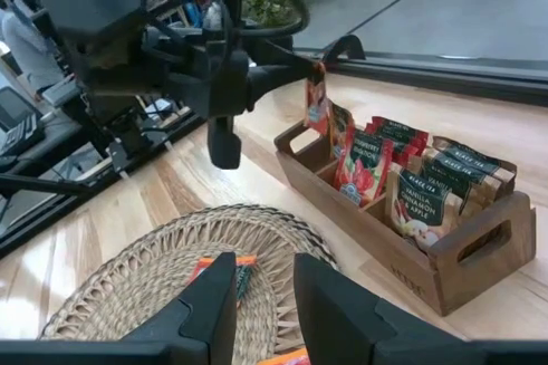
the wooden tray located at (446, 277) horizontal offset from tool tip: 13 cm to the right
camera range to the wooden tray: 23 cm
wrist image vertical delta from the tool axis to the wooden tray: 7 cm down
